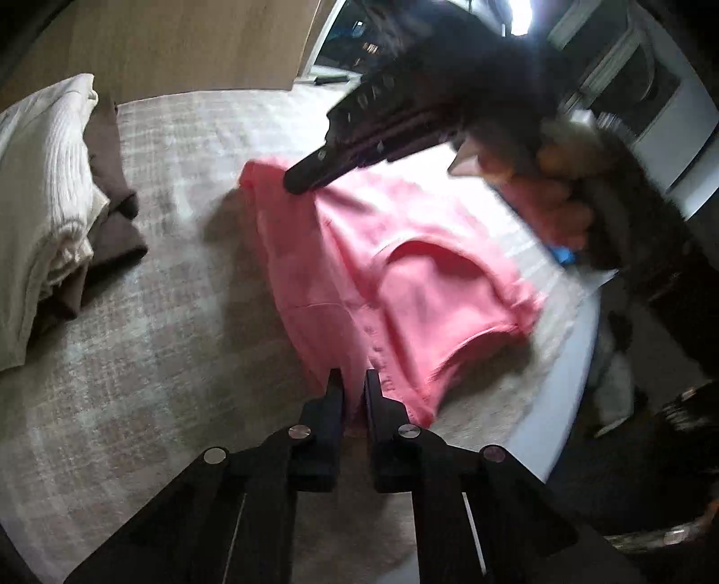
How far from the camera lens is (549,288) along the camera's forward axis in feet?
1.285

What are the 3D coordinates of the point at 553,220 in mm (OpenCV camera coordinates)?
(109, -44, 118)

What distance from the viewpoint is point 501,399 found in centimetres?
22.2

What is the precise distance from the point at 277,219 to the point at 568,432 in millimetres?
399

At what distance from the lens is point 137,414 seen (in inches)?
4.28

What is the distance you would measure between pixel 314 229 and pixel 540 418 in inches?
11.64

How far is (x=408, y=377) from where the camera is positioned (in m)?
0.170

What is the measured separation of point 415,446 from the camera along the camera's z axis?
2.92 inches

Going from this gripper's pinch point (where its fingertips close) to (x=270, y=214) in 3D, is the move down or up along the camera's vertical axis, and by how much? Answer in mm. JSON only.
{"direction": "up", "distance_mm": 95}

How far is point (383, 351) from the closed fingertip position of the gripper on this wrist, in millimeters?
42

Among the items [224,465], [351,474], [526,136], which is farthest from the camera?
[351,474]

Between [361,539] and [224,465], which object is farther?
[361,539]

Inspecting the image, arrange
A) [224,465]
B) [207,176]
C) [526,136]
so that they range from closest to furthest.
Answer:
[224,465] < [526,136] < [207,176]

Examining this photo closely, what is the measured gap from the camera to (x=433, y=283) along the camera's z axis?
21.9cm

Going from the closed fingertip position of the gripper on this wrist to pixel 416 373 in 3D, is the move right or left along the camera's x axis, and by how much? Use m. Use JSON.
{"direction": "right", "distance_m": 0.040}

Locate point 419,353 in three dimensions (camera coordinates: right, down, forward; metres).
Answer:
(0.043, 0.035, 0.179)

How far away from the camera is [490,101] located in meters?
0.096

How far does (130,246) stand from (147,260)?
17mm

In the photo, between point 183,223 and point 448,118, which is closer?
point 448,118

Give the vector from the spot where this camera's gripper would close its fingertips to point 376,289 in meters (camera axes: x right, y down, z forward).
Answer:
(0.015, -0.043, 0.056)

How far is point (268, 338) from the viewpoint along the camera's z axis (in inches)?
6.50

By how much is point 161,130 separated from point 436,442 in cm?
37.0

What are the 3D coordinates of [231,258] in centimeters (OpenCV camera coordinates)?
(-8.8, -3.0, 18.2)

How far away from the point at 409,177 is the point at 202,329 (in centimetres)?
31.6

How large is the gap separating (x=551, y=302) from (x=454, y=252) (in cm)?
26.7

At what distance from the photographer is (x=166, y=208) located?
177mm
